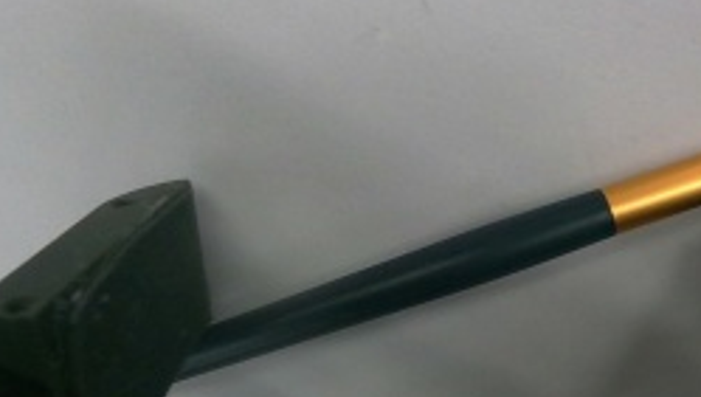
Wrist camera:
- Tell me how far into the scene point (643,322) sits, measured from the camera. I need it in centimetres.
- Estimated at 9.1cm.
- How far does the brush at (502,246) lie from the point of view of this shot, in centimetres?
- That's 8.6cm.
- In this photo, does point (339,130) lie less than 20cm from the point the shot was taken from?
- yes
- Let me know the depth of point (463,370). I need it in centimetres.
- Roughly 9.6cm from the viewpoint.
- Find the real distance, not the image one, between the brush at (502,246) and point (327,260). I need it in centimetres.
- Straight line: 2.7cm.
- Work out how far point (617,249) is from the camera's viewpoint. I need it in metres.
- 0.090m, roughly.
